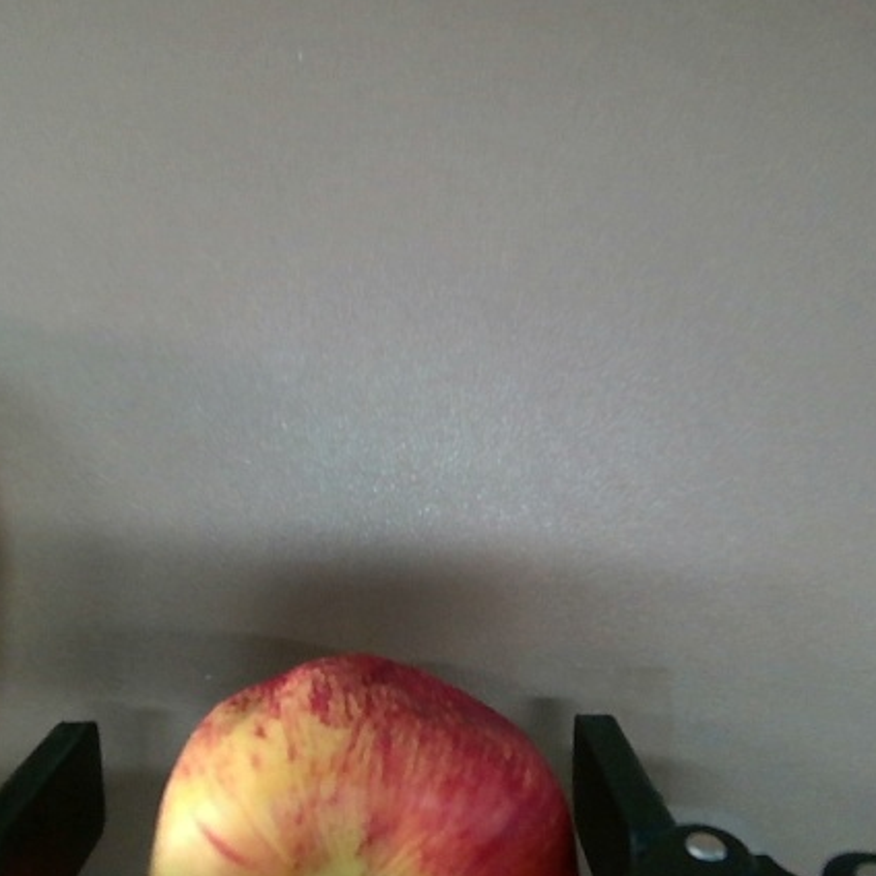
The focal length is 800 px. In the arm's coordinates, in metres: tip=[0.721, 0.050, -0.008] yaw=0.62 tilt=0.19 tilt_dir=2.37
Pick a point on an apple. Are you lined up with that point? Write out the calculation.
Apple: at (368, 808)
Spot straight below the gripper: (342, 737)
Error right in the image ≈ 0.009 m
Error up in the image ≈ 0.004 m
Image right, in the arm's axes = (cos(yaw), sin(yaw)) = (cos(0.62), sin(0.62)) = (0.814, 0.581)
Image up, in the arm's axes = (-sin(yaw), cos(yaw)) = (-0.581, 0.814)
Move = error right × image right + error up × image up = 0.009 × (0.814, 0.581) + 0.004 × (-0.581, 0.814) = (0.005, 0.008) m
Target = tip + move = (0.721, 0.050) + (0.005, 0.008) = (0.726, 0.058) m
Distance to move = √(0.005² + 0.008²) = 0.009 m
Lined up (within 0.02 m)? 0.009 < 0.02, so yes
